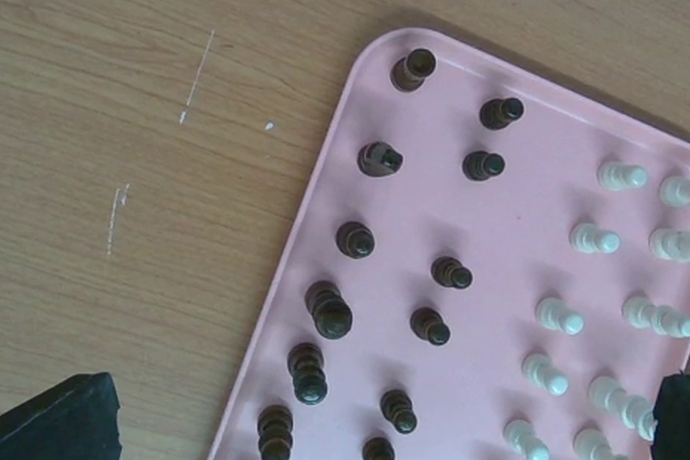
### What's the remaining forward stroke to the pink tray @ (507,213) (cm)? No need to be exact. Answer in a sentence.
The approach-axis offset between the TCP and the pink tray @ (507,213) is 20 centimetres.

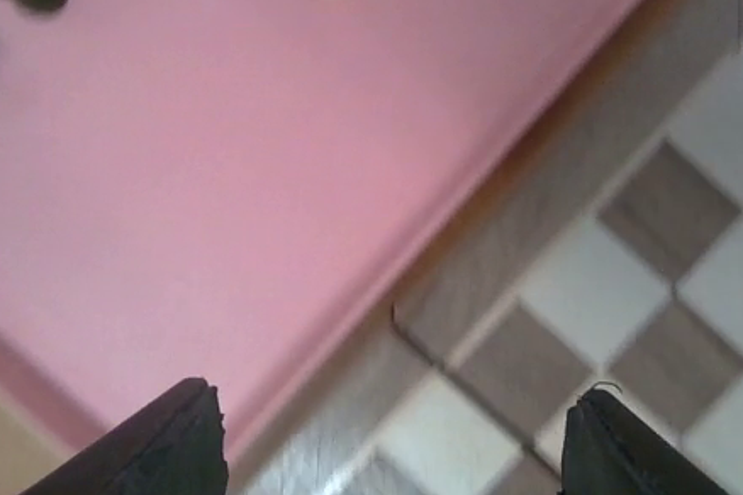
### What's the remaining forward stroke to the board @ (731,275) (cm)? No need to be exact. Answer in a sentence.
The approach-axis offset between the TCP and the board @ (731,275) is 8 centimetres.

